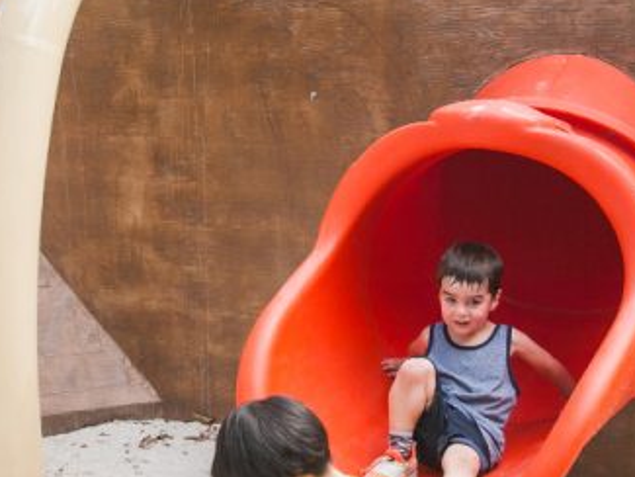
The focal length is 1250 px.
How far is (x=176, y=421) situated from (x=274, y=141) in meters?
1.18

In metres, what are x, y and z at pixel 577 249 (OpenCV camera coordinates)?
(0.86, 0.04, 4.11)

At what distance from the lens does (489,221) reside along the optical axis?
417cm

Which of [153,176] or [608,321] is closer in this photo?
[608,321]

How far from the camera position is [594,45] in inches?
151

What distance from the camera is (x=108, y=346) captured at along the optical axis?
4.93 metres

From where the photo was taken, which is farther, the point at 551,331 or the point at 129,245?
the point at 129,245

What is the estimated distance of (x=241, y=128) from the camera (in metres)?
4.53

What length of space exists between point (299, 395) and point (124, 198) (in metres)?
1.67

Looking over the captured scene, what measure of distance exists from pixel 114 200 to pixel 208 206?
1.40ft

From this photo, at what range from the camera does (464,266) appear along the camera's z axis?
3245 mm

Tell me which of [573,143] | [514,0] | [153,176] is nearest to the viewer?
[573,143]

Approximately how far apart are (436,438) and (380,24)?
153cm

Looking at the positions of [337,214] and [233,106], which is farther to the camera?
[233,106]

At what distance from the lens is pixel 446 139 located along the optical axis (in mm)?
3241

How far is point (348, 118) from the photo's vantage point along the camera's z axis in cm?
430

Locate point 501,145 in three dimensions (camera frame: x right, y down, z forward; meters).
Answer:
(0.47, -0.24, 3.19)

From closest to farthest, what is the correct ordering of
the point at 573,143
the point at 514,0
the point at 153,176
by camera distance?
the point at 573,143, the point at 514,0, the point at 153,176

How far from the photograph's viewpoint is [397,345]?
152 inches

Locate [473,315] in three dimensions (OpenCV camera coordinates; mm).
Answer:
(410, 202, 3261)

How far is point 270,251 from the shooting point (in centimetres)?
454

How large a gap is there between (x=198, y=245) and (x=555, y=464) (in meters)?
2.19

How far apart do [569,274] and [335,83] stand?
40.6 inches
